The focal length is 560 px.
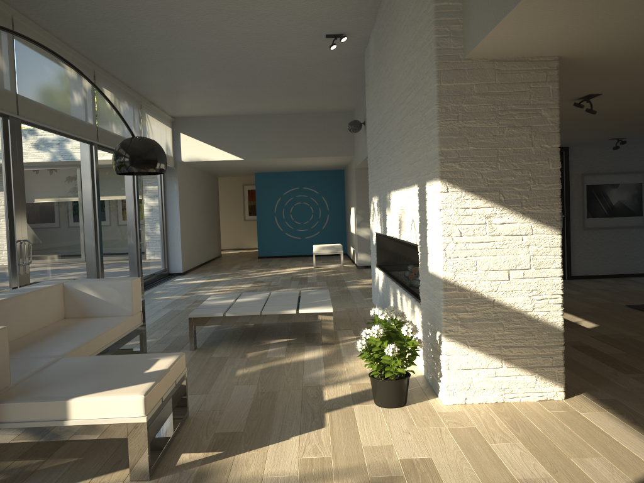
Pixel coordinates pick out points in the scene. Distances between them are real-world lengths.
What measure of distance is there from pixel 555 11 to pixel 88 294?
146 inches

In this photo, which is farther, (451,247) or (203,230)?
(203,230)

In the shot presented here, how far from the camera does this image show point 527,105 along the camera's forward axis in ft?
10.3

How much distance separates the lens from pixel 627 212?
821 centimetres

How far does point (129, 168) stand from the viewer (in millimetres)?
2870

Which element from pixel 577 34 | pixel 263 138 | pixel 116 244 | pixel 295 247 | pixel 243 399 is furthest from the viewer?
pixel 295 247

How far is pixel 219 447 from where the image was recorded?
8.91 feet

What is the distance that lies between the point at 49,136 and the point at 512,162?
4736mm

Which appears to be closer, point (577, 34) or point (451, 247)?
point (577, 34)

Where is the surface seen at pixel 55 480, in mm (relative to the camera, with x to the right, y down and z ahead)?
(-1163, 1073, 2435)

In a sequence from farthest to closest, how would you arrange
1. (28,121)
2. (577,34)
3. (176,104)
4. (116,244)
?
(176,104), (116,244), (28,121), (577,34)

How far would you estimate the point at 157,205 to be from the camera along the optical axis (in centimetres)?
1037

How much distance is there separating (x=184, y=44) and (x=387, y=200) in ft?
9.69

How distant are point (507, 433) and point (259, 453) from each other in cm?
123

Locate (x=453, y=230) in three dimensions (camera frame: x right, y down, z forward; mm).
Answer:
(740, -22, 3148)

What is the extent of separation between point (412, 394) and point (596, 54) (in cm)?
223

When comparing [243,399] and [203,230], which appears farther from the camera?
[203,230]

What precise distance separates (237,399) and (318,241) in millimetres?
10918

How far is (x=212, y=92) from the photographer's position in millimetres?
8690

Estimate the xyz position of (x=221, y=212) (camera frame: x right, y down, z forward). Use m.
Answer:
(-3.27, -0.69, 18.05)

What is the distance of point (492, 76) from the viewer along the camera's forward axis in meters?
3.12

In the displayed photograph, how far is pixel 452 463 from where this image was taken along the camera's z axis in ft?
8.06

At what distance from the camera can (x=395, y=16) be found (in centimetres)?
444
